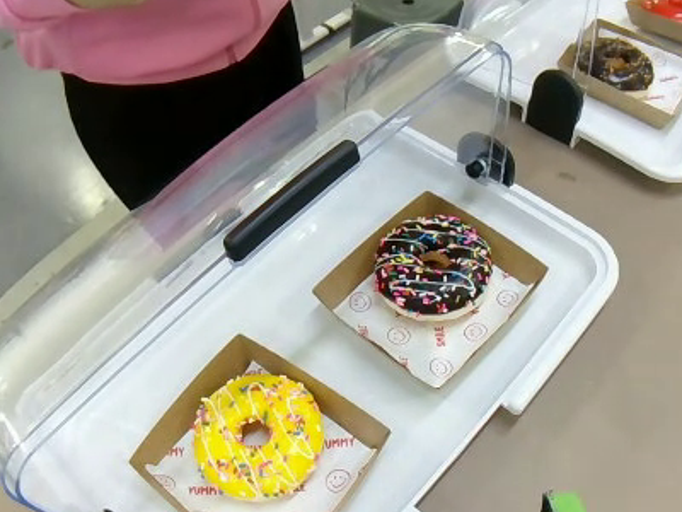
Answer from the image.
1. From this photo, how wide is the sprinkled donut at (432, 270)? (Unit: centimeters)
9.1 cm
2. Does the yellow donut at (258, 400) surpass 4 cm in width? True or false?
True
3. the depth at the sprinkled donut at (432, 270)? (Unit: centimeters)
47.1 cm
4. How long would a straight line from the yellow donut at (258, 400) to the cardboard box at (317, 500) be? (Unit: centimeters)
8.3 cm
